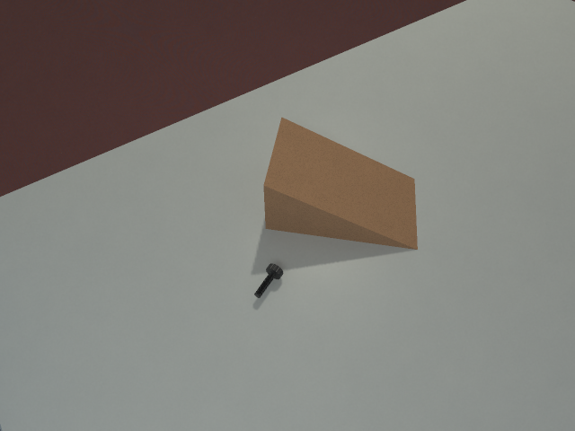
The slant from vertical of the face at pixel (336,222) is 0 degrees.
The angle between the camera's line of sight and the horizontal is 52 degrees.
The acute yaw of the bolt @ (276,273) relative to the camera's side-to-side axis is 59 degrees.
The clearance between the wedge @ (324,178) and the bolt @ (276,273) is 5.7 cm.
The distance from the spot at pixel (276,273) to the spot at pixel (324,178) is 13.0 cm.
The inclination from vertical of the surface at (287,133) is 67 degrees.
